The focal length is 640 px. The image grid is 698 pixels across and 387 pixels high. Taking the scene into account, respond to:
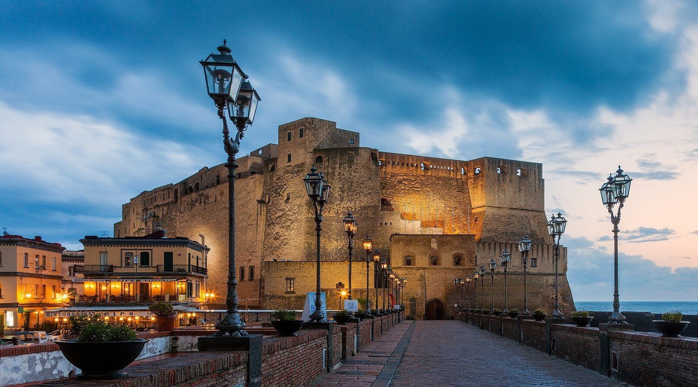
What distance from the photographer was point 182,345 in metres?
16.3

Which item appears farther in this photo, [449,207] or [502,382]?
[449,207]

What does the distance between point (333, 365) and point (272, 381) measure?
4.55 meters

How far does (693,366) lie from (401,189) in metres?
58.2

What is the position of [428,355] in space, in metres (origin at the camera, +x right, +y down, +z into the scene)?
(2.07, 4.24, 16.78)

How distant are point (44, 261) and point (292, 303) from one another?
20.2 metres

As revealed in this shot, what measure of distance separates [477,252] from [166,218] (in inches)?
1570

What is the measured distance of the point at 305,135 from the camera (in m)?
63.0

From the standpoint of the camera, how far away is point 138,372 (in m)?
5.08

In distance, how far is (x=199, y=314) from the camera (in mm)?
39031

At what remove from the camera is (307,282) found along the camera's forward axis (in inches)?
2216

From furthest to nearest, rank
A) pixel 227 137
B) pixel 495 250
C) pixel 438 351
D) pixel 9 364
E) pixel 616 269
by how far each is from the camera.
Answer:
pixel 495 250 > pixel 438 351 > pixel 616 269 > pixel 9 364 > pixel 227 137

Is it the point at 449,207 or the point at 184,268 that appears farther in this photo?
the point at 449,207

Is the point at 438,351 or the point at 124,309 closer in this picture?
the point at 438,351

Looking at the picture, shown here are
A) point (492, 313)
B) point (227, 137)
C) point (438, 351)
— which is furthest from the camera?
point (492, 313)

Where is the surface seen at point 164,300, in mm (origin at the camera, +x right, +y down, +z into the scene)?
(-11348, 6625, 39562)

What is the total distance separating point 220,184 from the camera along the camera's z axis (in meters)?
70.1

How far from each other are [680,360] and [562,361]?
6474 millimetres

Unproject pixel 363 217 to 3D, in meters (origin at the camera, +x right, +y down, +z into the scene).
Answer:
(1.43, 2.35, 63.47)

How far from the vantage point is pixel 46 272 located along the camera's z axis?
4559cm

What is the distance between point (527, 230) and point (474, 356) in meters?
55.6

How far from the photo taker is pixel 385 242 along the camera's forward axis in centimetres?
6284

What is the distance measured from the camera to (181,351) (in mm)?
16125
